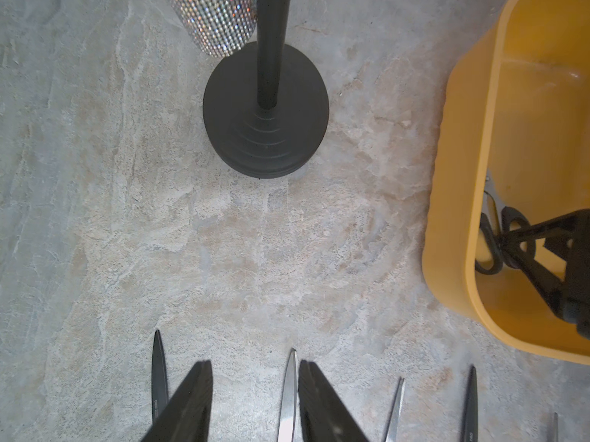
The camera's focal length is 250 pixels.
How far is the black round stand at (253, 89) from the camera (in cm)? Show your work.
Physical span ≈ 9.8 cm
Edges: (203, 108), (314, 66)
Span in pixels = sqrt((314 - 203)^2 + (108 - 66)^2) = 119 px
Depth = focal length * physical span / span in pixels = 250 * 9.8 / 119 = 20.6 cm
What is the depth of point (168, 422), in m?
0.06
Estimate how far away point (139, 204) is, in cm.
22.2
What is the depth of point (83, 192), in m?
0.22
